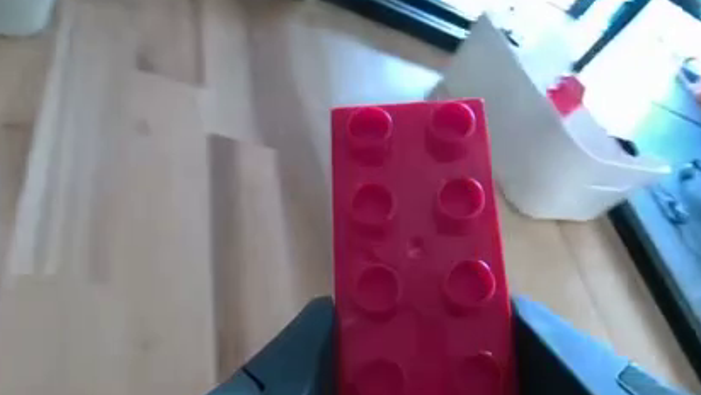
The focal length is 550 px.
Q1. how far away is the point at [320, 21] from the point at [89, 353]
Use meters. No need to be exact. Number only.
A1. 0.37

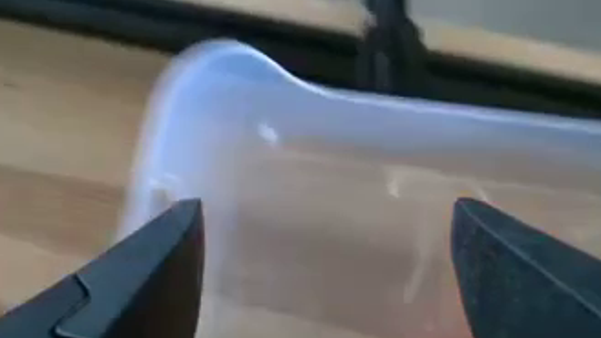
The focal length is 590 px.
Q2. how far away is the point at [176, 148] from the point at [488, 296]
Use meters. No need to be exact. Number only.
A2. 0.13

